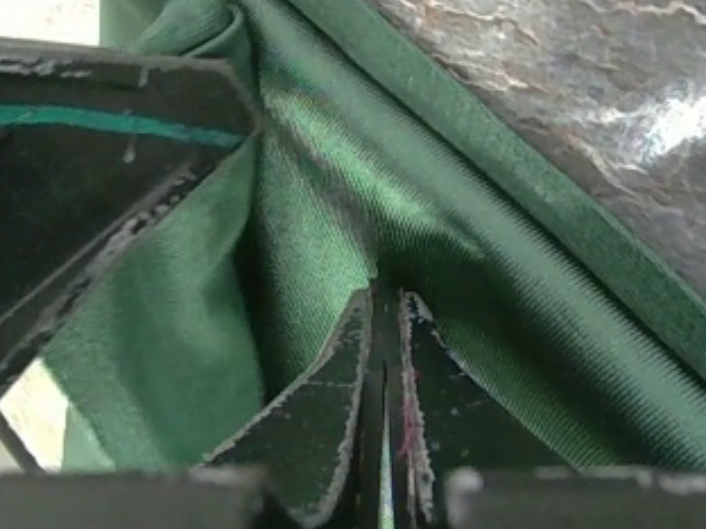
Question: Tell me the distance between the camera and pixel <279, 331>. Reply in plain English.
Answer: The camera sees pixel <279, 331> at a depth of 174 millimetres.

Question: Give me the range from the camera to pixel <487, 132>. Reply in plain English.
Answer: The scene depth at pixel <487, 132> is 123 millimetres.

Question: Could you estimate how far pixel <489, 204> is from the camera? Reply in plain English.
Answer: Pixel <489, 204> lies at roughly 124 millimetres from the camera.

